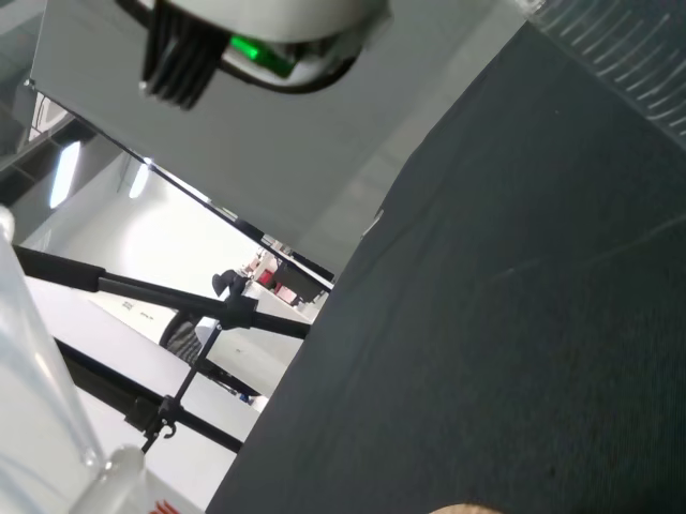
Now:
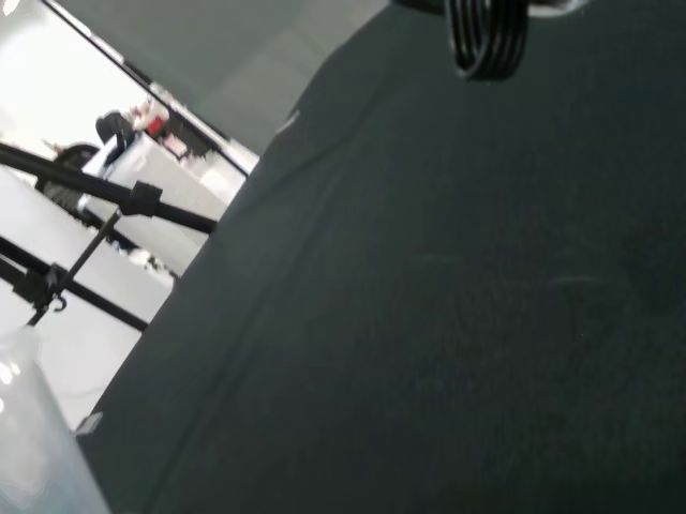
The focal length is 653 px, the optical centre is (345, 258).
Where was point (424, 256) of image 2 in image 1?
[505, 269]
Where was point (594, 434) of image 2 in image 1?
out of view
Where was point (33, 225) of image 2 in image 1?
[160, 378]
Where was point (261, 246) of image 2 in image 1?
[349, 327]
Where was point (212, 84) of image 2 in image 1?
[312, 222]
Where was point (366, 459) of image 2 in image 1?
[456, 483]
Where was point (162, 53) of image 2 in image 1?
[264, 201]
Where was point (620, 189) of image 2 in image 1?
out of view
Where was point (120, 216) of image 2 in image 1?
[220, 331]
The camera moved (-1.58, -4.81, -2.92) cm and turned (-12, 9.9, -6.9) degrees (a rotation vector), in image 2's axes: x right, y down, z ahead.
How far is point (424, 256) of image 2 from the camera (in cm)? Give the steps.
Same point in image 1: (505, 269)
Lens distortion: small
Corrected for the turn = (505, 269) rotated by (12, -9.9, 6.9) degrees = (396, 145)
Parallax in y = 145 - 256 = -111 px
Pixels from centre = 145 - 258 = -113 px
Depth = (focal length * move down - pixels from centre * move ahead) / parallax = (653 * (-4.81) - (-113) * (-2.92)) / (-111) = (-3140.93 - 329.96) / (-111) = -3470.89 / (-111) = 31.3 cm
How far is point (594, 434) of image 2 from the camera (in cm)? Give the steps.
Same point in image 1: out of view, so can't triangulate
Depth by eye: about 17.8 cm
